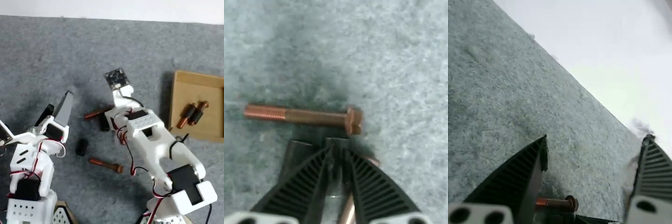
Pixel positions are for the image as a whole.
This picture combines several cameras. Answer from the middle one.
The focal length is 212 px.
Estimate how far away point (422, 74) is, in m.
0.136
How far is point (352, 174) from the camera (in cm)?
10.5
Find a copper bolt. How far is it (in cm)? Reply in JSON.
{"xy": [303, 115], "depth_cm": 12.4}
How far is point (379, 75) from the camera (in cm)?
13.5
